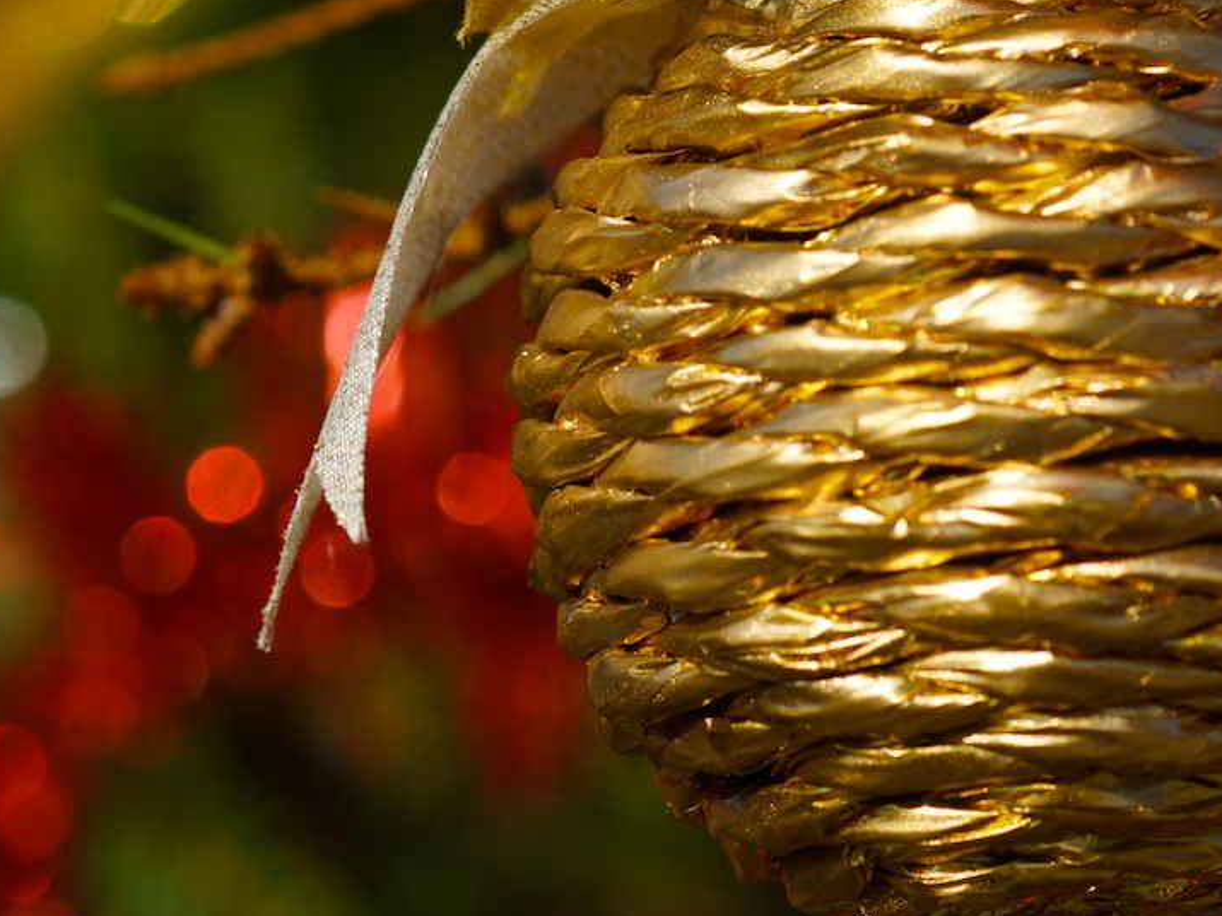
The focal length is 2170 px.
Range to the green pine needle at 173,233? I need it in inches.
Looking through the camera, the green pine needle at 173,233 is about 7 in away.
